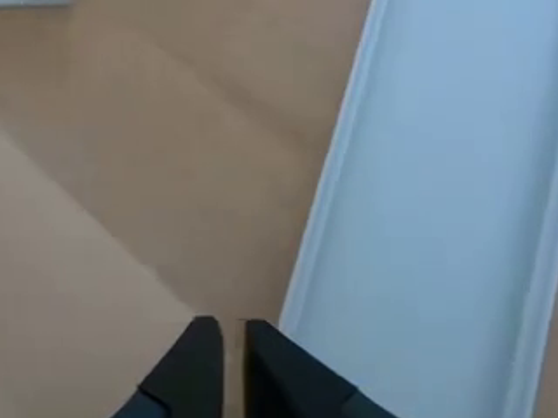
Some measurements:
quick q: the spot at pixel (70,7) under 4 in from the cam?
no
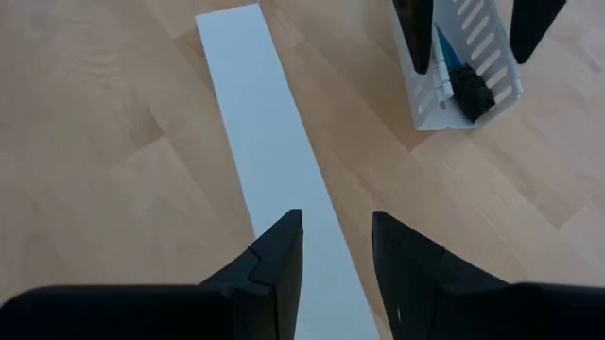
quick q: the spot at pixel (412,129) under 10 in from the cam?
yes
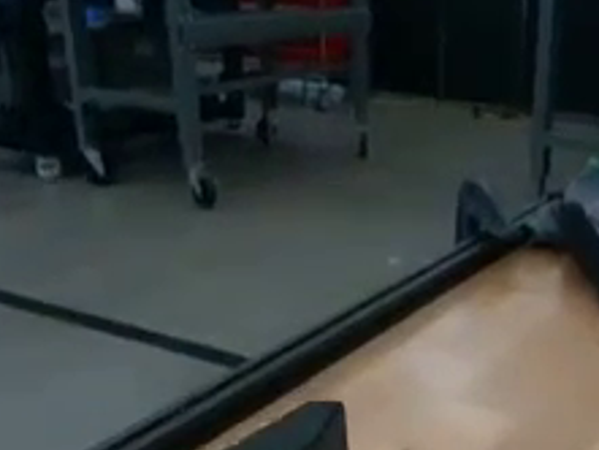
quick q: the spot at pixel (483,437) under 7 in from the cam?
no
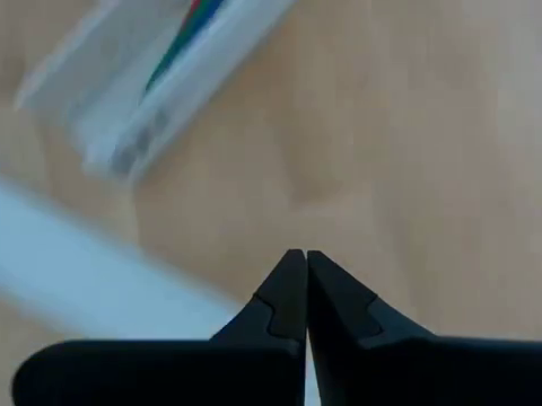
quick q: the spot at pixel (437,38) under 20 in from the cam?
yes
